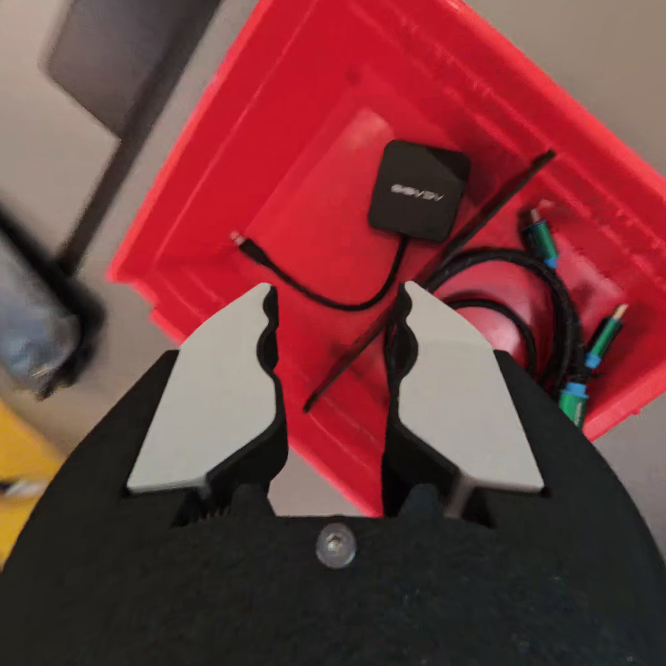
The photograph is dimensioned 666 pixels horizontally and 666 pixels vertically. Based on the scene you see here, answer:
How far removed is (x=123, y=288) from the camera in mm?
326

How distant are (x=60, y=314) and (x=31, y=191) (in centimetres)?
12.7

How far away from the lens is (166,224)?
0.662ft

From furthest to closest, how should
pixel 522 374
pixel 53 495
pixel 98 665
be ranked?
1. pixel 522 374
2. pixel 53 495
3. pixel 98 665

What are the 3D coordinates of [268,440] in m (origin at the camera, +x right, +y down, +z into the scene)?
(-0.013, 0.021, 0.071)

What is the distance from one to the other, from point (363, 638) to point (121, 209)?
0.358 metres

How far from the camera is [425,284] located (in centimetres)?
18.8

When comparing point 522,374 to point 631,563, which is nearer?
point 631,563

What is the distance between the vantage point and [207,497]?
0.213ft

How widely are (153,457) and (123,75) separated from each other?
34.2 cm

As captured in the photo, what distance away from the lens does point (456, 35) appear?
13.8cm

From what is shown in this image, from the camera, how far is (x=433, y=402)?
7.7cm

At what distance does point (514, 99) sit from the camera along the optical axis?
144 mm

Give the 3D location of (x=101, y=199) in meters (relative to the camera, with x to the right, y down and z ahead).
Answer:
(-0.210, -0.124, 0.305)

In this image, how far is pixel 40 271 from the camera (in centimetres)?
32.5

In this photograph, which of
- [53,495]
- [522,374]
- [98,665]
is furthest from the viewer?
[522,374]

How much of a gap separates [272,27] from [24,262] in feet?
1.027

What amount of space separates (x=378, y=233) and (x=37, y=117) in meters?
0.327

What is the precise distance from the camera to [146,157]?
0.284 m

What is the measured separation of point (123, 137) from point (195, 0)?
0.395 ft

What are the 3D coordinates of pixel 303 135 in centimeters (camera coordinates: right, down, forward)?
(-2.0, -14.5, 23.5)

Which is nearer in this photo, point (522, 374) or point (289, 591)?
point (289, 591)
